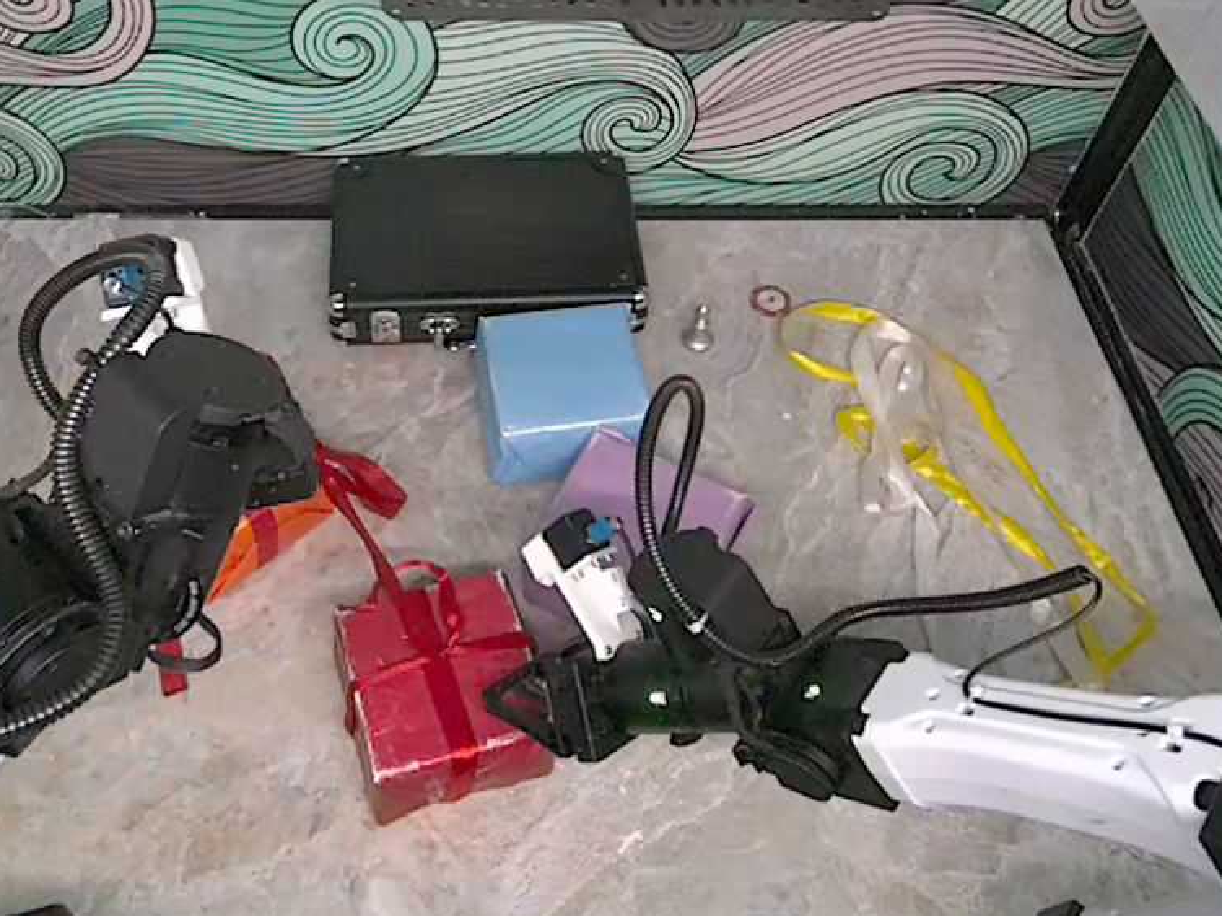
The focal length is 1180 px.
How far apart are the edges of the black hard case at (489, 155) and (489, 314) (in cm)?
20.2
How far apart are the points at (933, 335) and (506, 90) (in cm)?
47.3
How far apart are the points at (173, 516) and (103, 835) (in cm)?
49.5
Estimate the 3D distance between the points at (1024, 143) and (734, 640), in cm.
80.7
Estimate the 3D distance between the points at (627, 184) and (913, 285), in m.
0.30
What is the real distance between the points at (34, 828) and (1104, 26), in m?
1.14
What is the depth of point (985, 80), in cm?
117.4
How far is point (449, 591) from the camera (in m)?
0.87
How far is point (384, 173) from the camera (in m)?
1.20
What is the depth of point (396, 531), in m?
1.00
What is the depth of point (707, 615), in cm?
63.7
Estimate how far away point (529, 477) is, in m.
1.01
